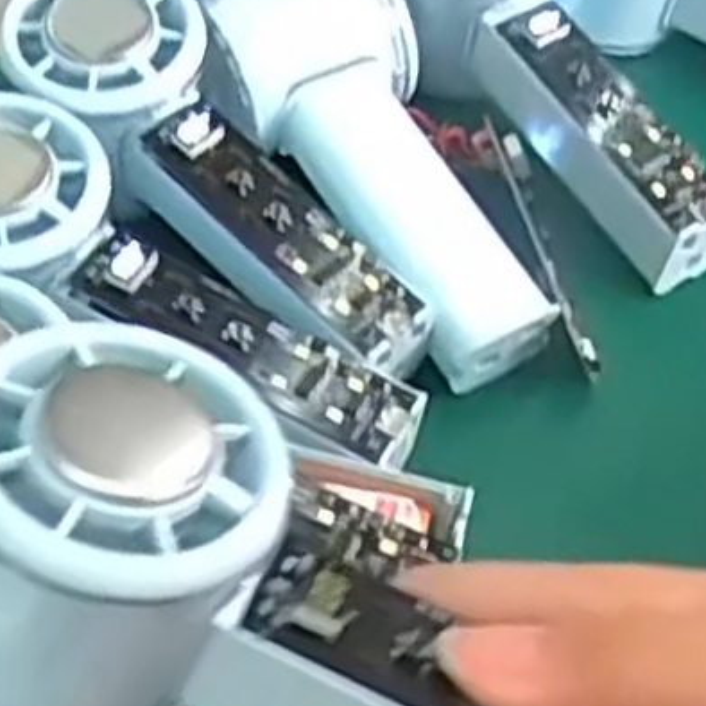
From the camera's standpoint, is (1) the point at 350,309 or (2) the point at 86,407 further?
(1) the point at 350,309

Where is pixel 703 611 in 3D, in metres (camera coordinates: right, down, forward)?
(0.061, 0.045, 0.230)

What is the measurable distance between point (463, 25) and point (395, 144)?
2.17 inches

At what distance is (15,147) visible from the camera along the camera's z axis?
34.4 cm

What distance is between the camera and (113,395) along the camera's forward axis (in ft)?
0.760

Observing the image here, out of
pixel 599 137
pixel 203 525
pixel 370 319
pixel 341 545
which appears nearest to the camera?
pixel 203 525

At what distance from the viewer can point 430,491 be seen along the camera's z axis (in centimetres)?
32.4

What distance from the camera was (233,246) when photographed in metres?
0.363

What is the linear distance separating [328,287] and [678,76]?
0.559 ft

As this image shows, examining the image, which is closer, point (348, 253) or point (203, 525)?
point (203, 525)

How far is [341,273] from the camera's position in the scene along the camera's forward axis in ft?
1.161

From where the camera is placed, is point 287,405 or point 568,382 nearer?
point 287,405

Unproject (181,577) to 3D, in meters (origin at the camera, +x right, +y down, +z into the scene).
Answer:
(-0.027, 0.035, 0.208)

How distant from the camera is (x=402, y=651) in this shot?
0.756 feet

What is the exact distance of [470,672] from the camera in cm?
22.4

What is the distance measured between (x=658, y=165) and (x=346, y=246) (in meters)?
0.097

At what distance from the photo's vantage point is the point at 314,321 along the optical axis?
0.352m

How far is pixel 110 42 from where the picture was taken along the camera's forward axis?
367mm

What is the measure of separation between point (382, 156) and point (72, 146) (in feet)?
0.289

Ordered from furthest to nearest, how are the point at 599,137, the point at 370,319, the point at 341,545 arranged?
the point at 599,137 → the point at 370,319 → the point at 341,545

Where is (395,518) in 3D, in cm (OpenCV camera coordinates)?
(1.0, 4.0, 32.0)

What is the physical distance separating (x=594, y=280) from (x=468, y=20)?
91 millimetres

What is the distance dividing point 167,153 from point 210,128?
0.045 ft
